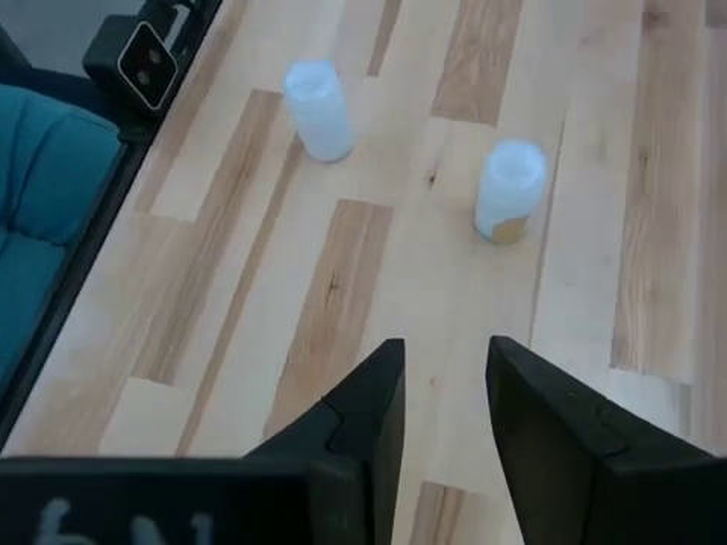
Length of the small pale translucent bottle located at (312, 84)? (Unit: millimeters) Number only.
63
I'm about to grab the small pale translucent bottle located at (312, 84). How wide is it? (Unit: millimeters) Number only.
31
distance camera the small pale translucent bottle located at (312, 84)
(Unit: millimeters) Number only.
278
